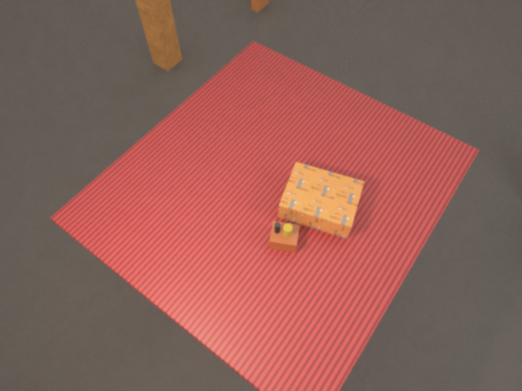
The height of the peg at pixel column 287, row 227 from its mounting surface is 3.7 centimeters.
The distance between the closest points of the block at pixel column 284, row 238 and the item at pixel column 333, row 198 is 2.9 centimeters.
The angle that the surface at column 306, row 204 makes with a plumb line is 90 degrees.
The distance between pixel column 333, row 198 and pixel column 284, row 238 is 19.4 centimeters.
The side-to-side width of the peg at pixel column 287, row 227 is 2.6 centimeters.
